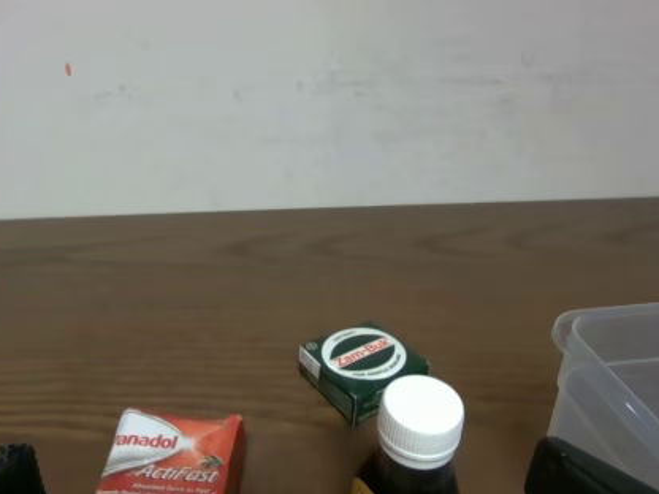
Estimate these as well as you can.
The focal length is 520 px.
Prompt: How far should the end effector advance along its axis to be level with the small green box at <354, 361>? I need it in cm.
Response: 21.3 cm

Prompt: If the gripper moves 5 cm in the direction it points, is it still short of the white cap at <420, 418>, or not?
Response: Yep

Prompt: How far should you strafe to line up with the white cap at <420, 418>? I need it in cm.
Response: Right 5.3 cm

